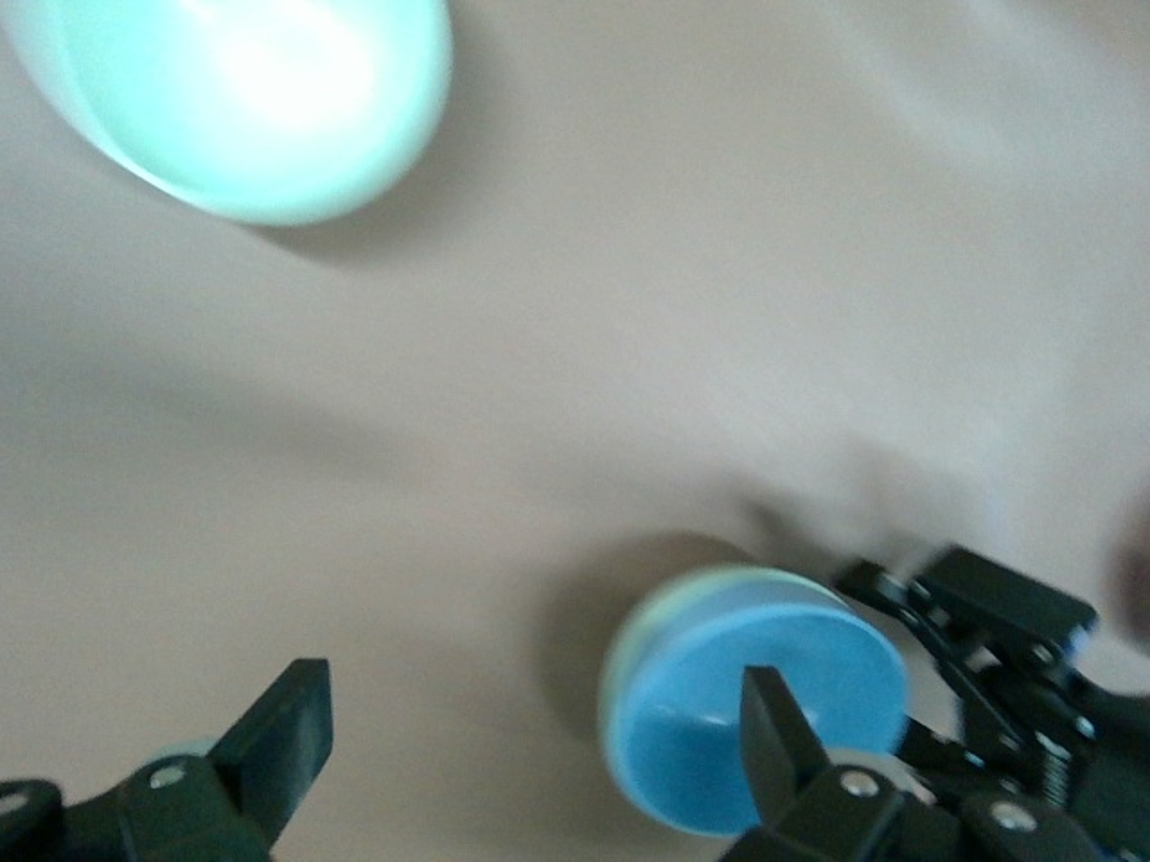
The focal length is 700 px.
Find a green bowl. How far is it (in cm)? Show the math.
Pixel: (620, 668)
Edges: (605, 760), (867, 621)
Size in the image = √((867 − 605)² + (760 − 621)²) = 297 px
Real size ≈ 11.8 cm
Depth = focal length × real size / size in the image = 700 × 11.8 / 297 = 27.8 cm
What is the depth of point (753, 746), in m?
0.137
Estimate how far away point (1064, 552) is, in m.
0.392
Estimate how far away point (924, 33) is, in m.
0.336
